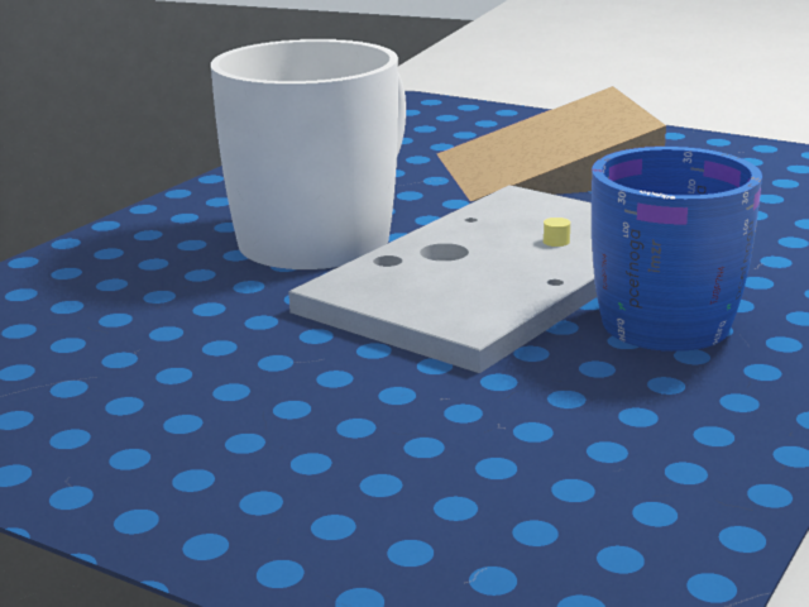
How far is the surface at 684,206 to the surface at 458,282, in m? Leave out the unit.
0.114
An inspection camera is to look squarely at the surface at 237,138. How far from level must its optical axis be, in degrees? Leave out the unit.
2
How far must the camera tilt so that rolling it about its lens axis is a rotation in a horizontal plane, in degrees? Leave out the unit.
66
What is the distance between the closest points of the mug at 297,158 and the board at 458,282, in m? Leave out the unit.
0.010
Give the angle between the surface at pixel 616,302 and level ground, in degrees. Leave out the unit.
80
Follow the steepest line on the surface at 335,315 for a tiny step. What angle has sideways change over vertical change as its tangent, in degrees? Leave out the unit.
0
